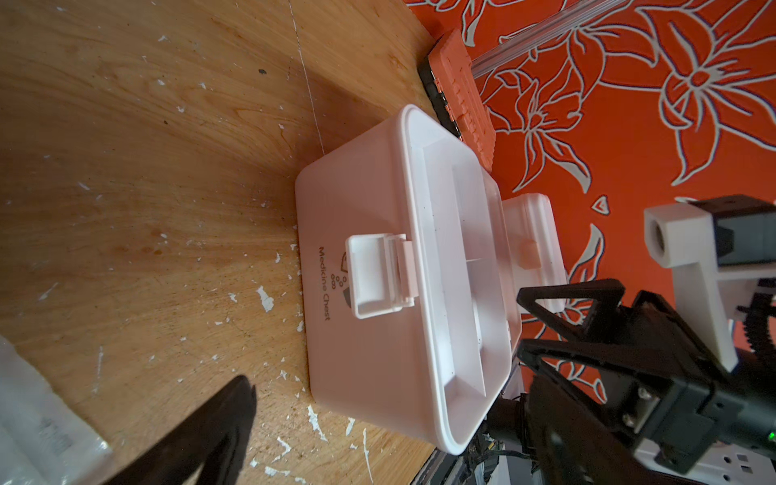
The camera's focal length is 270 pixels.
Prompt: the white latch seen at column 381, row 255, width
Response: I'd estimate 3.9 centimeters.

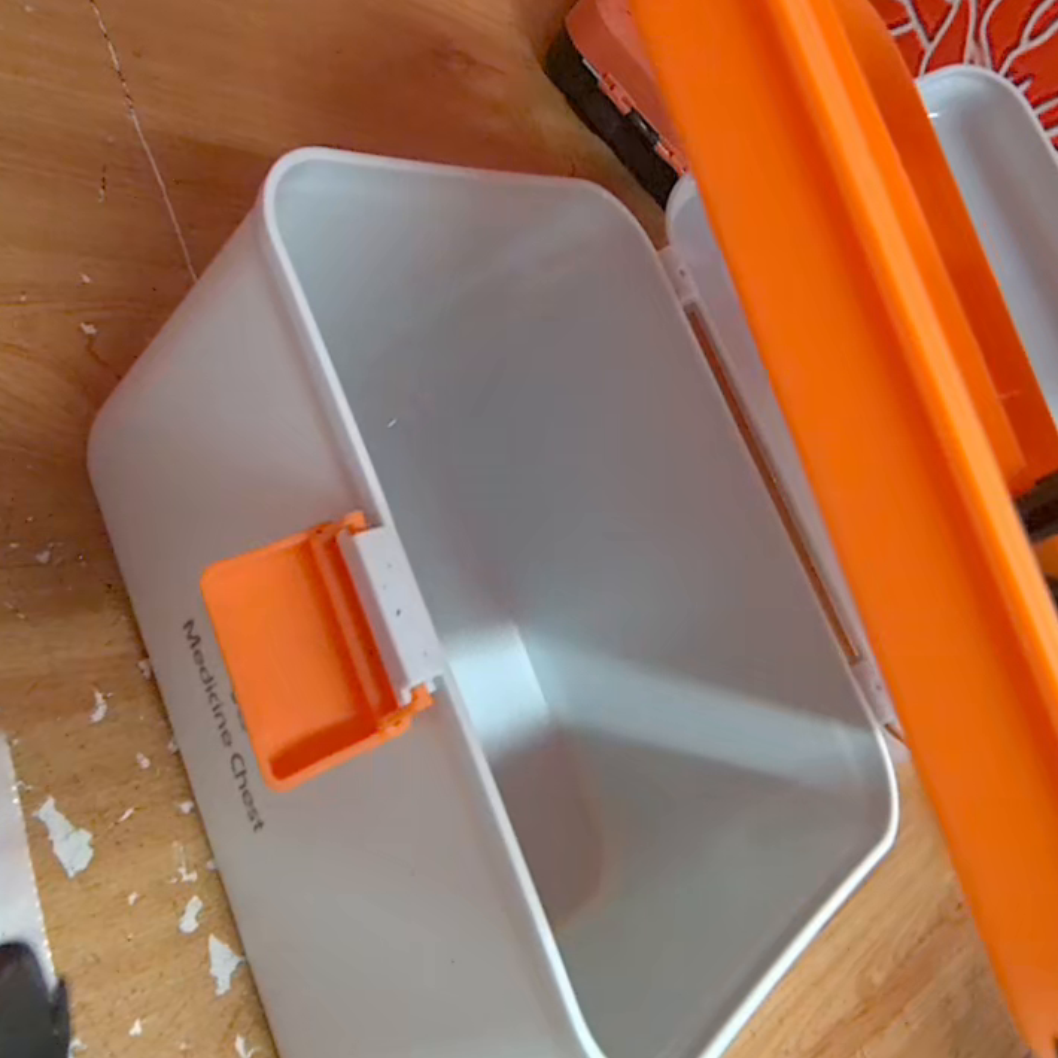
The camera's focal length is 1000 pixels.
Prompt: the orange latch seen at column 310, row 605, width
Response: I'd estimate 4.2 centimeters.

